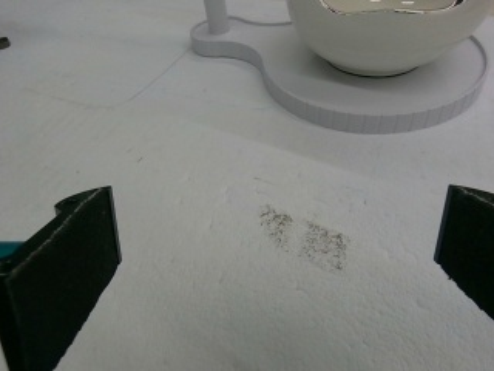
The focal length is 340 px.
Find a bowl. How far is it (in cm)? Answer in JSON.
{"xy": [378, 37], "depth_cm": 19.9}
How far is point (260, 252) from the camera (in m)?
0.171
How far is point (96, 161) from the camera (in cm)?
23.5
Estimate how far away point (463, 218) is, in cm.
8.1
